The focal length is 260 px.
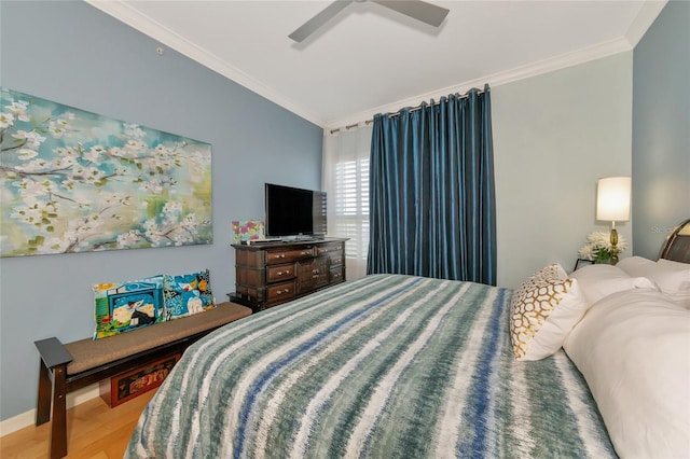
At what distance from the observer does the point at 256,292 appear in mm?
2510

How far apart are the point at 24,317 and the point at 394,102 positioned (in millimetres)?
3865

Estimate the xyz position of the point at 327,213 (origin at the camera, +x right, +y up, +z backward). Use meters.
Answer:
(-0.28, 0.24, -3.98)

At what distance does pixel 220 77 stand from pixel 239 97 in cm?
25

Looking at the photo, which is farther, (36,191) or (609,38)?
(609,38)

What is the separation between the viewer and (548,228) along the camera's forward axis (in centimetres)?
259

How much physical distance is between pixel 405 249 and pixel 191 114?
2717 mm

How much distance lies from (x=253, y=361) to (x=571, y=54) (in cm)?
357

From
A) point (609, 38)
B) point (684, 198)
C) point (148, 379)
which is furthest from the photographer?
point (609, 38)

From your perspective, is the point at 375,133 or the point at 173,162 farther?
the point at 375,133

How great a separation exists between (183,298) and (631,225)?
391 cm

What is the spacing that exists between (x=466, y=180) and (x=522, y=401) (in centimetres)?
263

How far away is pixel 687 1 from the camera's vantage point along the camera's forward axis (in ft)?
4.98

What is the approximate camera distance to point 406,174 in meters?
3.27

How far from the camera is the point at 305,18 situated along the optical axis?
2.02 m

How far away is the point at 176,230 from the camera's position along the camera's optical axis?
7.29 ft

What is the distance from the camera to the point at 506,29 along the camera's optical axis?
211cm

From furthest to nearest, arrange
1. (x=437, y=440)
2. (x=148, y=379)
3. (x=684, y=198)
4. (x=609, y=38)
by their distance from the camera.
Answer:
(x=609, y=38), (x=148, y=379), (x=684, y=198), (x=437, y=440)

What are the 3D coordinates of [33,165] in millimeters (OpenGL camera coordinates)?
(-1907, 393, -1565)

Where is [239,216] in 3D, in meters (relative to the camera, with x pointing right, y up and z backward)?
(-1.14, 0.15, -2.77)

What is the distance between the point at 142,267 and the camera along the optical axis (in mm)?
2037

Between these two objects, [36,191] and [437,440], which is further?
[36,191]

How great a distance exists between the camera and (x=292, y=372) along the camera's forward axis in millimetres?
834
